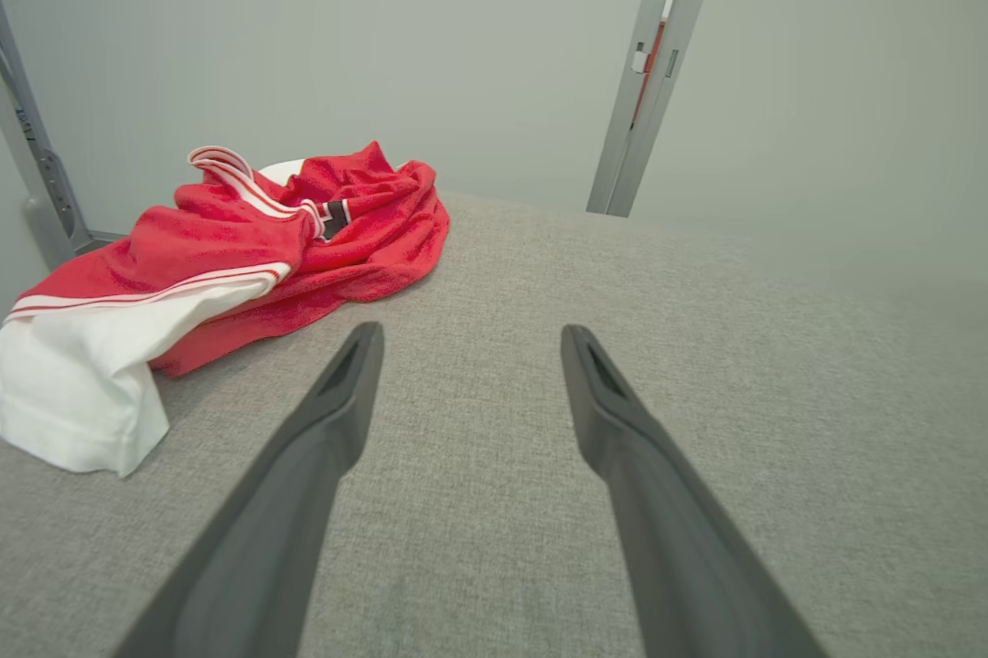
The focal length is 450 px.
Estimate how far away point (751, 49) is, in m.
0.58
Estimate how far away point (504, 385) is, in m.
0.23
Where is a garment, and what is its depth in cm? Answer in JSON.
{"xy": [308, 234], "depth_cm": 26.6}
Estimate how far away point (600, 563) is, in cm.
16.6
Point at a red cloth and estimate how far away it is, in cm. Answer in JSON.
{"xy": [235, 229], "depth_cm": 26.2}
